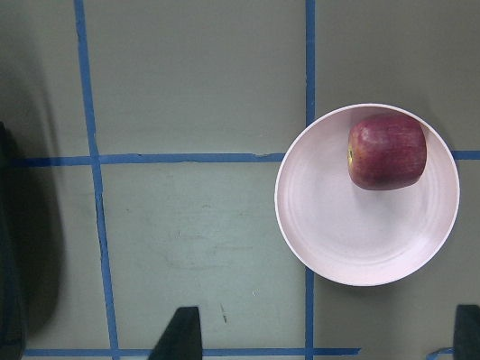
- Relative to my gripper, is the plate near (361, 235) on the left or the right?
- right
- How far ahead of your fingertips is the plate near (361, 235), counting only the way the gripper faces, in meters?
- 0.314 meters
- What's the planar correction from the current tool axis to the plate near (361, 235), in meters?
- 0.055 meters to the right / 0.049 meters down
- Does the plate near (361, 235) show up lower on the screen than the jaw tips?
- no
